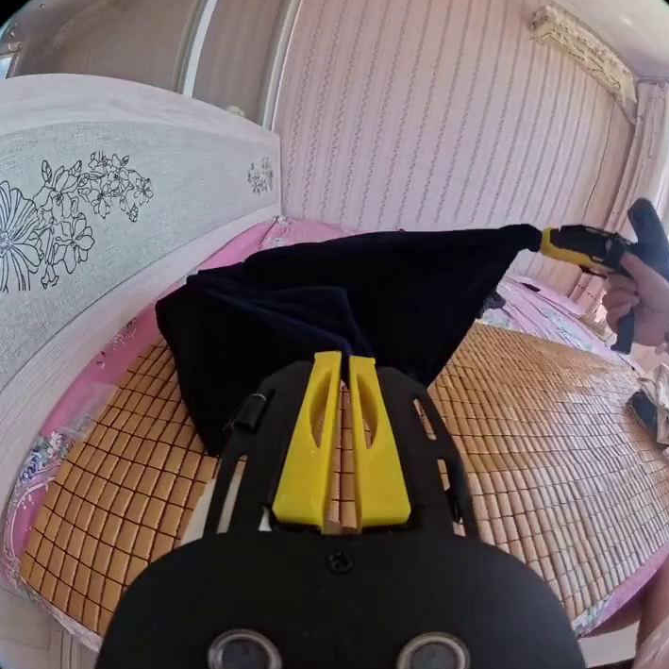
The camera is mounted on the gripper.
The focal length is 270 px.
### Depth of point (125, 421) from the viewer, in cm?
34.9 cm

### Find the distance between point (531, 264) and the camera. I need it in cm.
177.8 cm

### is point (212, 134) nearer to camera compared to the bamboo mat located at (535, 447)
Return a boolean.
false

